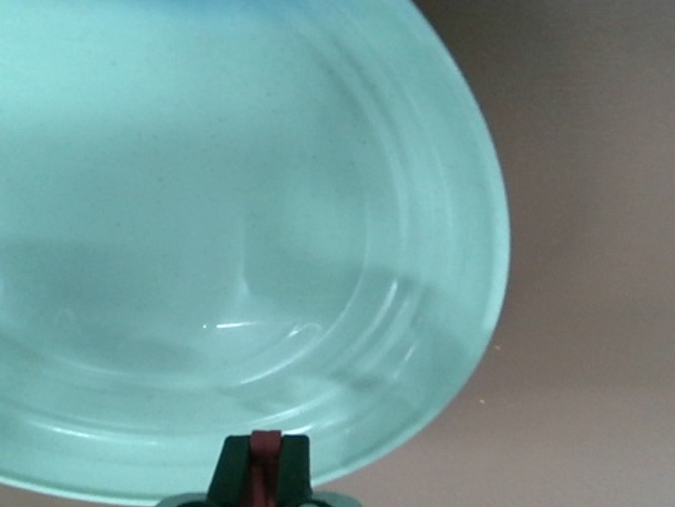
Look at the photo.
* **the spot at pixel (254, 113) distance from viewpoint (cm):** 12
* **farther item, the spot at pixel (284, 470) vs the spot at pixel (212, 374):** spot at pixel (212, 374)
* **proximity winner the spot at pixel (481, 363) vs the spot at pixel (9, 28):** spot at pixel (9, 28)
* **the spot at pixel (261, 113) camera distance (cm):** 12
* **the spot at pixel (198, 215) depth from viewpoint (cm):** 14
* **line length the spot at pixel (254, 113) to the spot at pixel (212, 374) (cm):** 9
